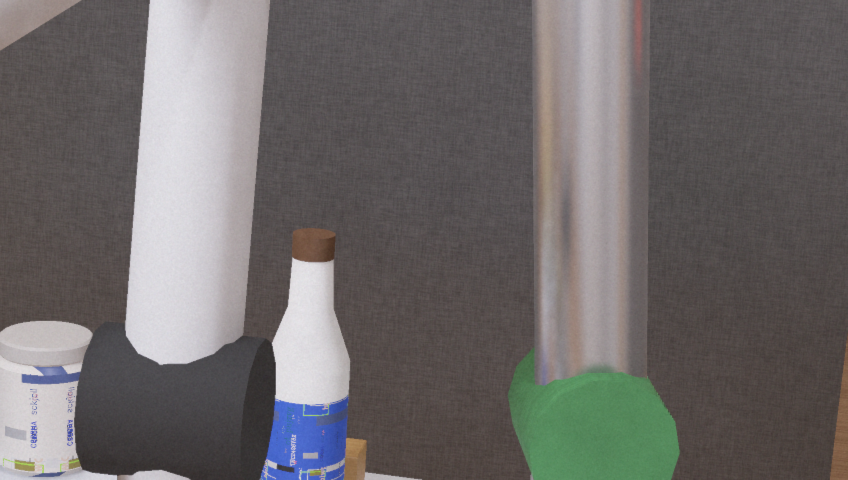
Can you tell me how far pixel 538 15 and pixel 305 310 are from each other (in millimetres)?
274

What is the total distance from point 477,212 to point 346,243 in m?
0.134

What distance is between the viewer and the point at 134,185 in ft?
6.241

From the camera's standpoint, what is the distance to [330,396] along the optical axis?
135.7cm

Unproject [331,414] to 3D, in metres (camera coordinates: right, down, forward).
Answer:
(-0.065, 0.123, 1.362)

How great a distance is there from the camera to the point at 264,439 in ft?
3.702

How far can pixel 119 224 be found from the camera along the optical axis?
191.5cm

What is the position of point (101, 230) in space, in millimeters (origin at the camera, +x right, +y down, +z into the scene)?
(-321, -9, 1921)

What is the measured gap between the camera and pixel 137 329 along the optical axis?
42.71 inches

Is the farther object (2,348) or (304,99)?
(304,99)

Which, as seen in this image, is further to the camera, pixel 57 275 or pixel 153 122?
pixel 57 275

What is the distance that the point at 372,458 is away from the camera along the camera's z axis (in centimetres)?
192.3

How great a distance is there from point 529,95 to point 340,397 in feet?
1.732

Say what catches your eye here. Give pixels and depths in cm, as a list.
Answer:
- bottle [309,370]: 134.7 cm

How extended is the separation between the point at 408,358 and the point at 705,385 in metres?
0.289

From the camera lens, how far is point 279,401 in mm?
1358

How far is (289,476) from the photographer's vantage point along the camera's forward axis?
1367 mm

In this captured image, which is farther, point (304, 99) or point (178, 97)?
point (304, 99)
